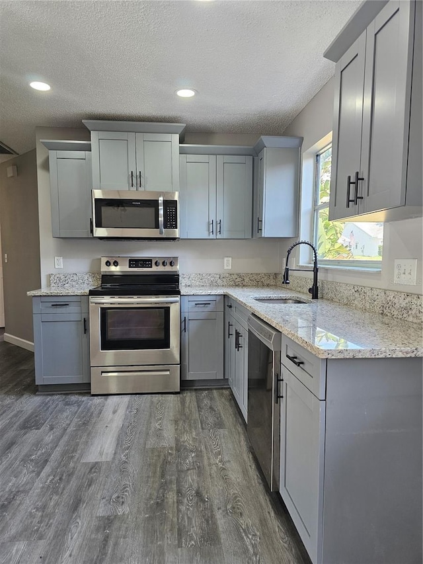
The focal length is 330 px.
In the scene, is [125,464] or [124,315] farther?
[124,315]

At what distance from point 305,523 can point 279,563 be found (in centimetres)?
23

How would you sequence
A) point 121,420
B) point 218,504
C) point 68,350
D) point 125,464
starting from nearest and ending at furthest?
point 218,504 < point 125,464 < point 121,420 < point 68,350

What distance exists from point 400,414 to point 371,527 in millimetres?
419

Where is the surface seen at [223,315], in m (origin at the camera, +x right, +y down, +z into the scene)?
(0.11, 0.31, 3.03)

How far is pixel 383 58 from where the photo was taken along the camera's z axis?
1.25 meters

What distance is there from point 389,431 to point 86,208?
9.57 feet

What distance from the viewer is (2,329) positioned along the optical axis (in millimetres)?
5352

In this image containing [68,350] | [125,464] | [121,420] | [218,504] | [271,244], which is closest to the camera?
[218,504]

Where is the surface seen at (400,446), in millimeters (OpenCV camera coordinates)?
(667, 581, 1156)

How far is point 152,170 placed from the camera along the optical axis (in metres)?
3.03

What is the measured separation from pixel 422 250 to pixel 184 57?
70.6 inches

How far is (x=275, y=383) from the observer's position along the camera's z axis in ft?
5.18

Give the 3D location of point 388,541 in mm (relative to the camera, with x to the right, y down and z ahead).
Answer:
(637, 936, 1179)

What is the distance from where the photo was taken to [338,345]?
1139mm

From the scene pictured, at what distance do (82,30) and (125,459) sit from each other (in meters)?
2.48

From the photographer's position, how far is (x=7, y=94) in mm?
2537

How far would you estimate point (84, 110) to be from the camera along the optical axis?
2.84 metres

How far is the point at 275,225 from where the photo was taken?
3.02 metres

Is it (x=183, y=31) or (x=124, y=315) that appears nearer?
(x=183, y=31)

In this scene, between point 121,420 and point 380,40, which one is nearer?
point 380,40

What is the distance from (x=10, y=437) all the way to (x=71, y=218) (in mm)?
1869

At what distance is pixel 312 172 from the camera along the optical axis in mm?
2939
